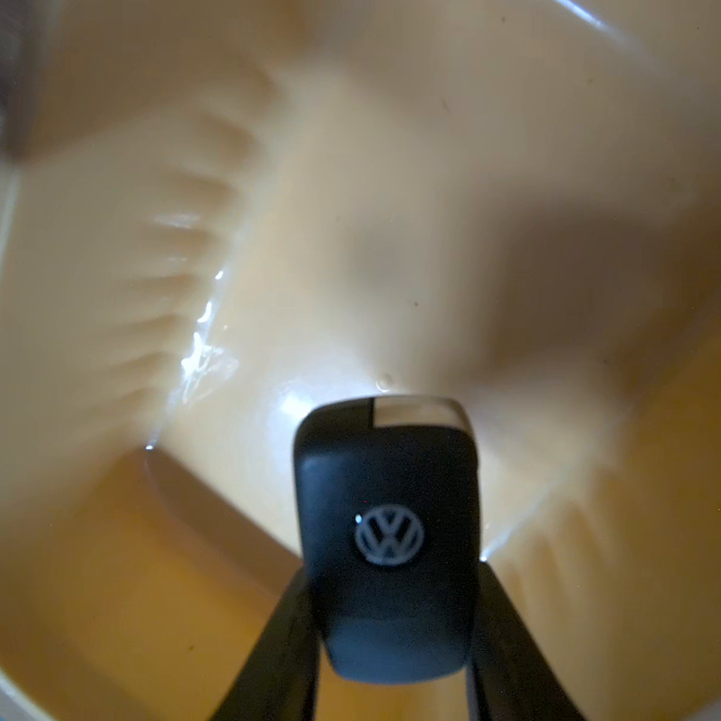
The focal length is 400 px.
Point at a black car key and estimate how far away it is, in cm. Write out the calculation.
Location: (389, 550)
Edge pixels: (380, 396), (402, 683)
Span in pixels = sqrt((402 - 380)**2 + (683 - 396)**2) = 288 px
Real span ~ 5.1 cm
Depth = focal length * real span / span in pixels = 400 * 5.1 / 288 = 7.1 cm
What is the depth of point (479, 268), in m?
0.120
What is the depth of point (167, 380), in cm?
14.6
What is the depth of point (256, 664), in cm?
6.4
